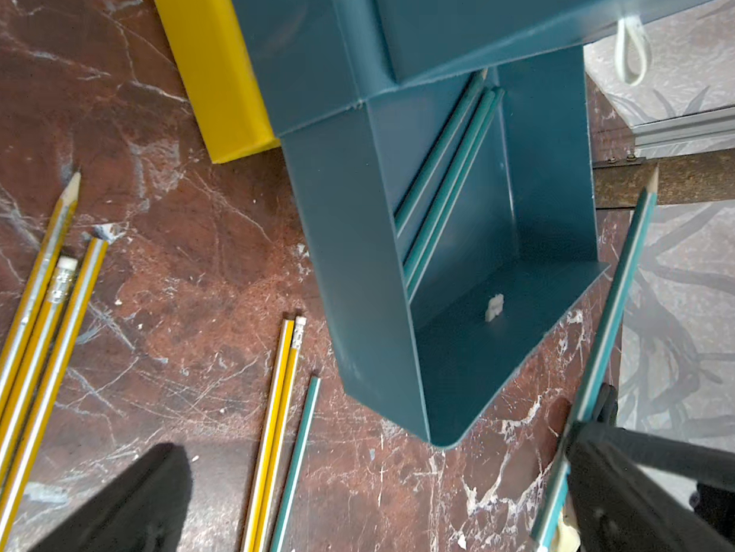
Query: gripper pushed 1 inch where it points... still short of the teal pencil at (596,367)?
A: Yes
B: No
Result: A
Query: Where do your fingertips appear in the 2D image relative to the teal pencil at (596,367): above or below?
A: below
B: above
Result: A
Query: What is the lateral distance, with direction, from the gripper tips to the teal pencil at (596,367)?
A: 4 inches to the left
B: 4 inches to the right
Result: B
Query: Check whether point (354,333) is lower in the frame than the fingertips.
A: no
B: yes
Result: A
